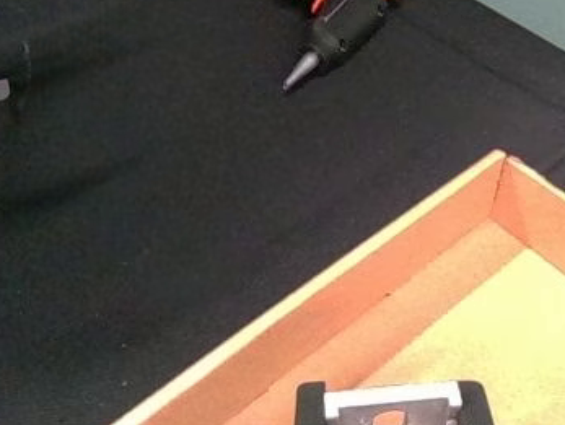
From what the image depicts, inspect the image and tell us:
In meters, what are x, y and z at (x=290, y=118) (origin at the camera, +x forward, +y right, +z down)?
(0.346, 0.005, -0.051)

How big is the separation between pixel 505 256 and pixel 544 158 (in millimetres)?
70

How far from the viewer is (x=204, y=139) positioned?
33.8 centimetres

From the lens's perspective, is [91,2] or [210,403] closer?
[210,403]

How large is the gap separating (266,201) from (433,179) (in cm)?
8.3

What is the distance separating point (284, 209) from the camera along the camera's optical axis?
306 millimetres

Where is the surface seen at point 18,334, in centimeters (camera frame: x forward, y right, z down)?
(27.1, -10.6, 4.9)

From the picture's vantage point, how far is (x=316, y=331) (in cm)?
24.8

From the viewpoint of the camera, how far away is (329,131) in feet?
1.109

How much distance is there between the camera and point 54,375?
258mm

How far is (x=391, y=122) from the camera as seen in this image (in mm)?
340

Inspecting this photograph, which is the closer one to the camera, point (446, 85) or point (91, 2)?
point (446, 85)

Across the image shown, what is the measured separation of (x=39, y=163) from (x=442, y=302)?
0.683 ft

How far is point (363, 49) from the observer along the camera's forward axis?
14.96 inches

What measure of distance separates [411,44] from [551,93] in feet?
0.289

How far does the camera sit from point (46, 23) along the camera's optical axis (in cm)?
41.0

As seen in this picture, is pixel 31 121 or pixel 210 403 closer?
pixel 210 403

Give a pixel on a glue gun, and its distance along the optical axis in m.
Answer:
(339, 33), 0.360 m
